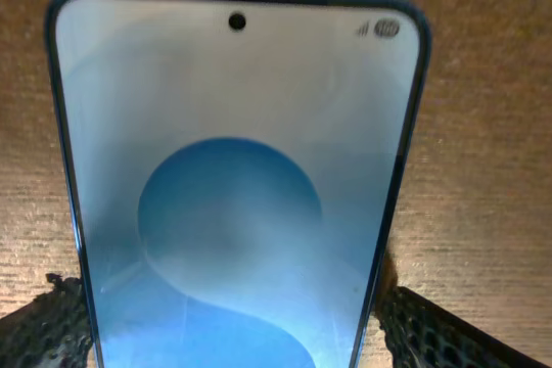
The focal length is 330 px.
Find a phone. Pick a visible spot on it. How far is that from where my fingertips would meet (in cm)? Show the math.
Where the fingertips would meet: pixel (242, 302), depth ~ 9.5 cm
Phone: pixel (237, 103), depth ~ 6.8 cm
Forward = object depth - fingertip depth = 6.8 - 9.5 = -2.7 cm
Right of the fingertips ~ -0.1 cm
Down from the fingertips ~ -5.0 cm
Distance = sqrt(forward**2 + right**2 + down**2) = sqrt((-2.7)**2 + (-0.1)**2 + (-5.0)**2) = 5.7 cm
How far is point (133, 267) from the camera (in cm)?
8.4
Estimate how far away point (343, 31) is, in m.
0.063
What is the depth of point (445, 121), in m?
0.080
